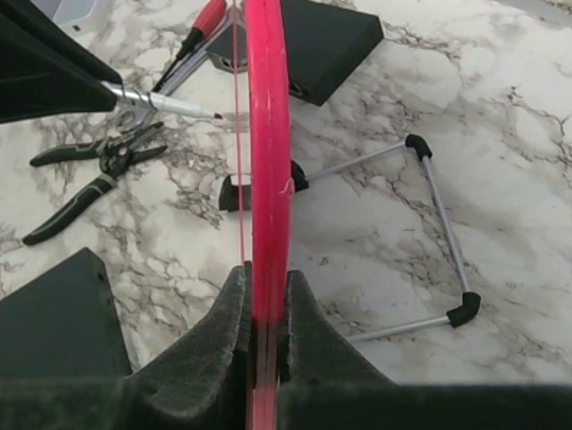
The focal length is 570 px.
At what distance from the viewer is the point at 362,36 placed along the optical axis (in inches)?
20.33

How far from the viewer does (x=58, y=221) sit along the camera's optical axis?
543 millimetres

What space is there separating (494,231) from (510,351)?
8.5 cm

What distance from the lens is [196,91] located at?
1.955 feet

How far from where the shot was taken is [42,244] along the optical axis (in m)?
0.543

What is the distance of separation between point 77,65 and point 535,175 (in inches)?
12.04

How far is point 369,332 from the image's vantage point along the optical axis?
1.208 feet

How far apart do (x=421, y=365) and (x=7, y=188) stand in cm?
49.0

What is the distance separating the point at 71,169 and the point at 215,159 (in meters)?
0.177

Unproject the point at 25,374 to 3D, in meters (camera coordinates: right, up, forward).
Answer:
(-0.196, -0.119, 0.427)

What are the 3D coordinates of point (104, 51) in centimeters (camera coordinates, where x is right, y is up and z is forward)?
(-23.2, 20.9, 72.2)

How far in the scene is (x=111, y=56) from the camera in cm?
70.6

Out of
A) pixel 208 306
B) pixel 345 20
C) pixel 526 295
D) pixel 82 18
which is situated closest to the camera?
pixel 526 295

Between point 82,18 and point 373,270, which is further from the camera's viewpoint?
point 82,18

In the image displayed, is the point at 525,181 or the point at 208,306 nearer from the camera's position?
the point at 525,181

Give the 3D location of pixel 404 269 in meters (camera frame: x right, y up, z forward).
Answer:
(0.081, -0.037, 0.387)

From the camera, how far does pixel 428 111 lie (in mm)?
461

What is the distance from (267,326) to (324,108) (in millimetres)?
414

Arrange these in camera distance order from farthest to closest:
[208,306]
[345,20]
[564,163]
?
[345,20], [208,306], [564,163]

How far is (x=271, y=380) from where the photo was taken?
0.121m

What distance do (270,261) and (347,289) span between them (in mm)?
296

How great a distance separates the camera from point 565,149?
39.4 centimetres

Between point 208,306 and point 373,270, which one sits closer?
point 373,270
